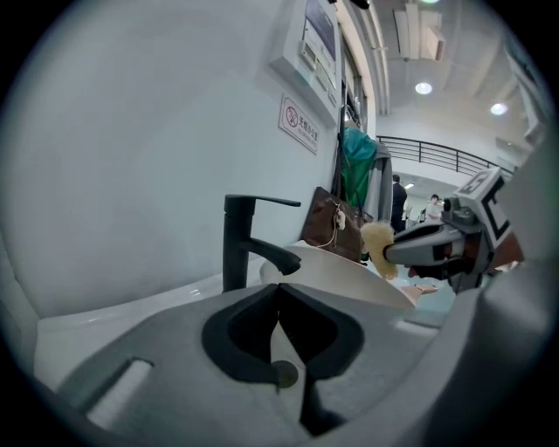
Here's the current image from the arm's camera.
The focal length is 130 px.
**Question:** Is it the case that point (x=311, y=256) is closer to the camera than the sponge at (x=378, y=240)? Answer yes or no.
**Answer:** No

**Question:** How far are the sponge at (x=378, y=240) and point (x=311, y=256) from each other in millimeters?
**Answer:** 185

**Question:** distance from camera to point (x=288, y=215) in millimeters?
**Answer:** 458

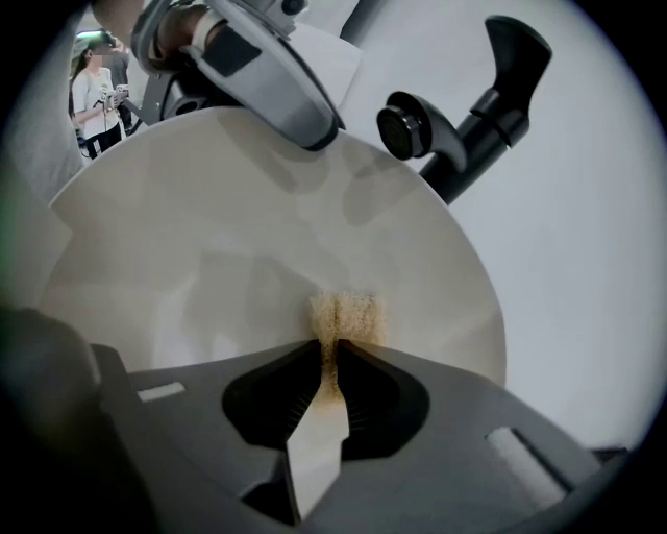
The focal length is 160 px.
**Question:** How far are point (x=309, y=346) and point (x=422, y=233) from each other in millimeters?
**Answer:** 109

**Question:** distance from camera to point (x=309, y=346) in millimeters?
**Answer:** 99

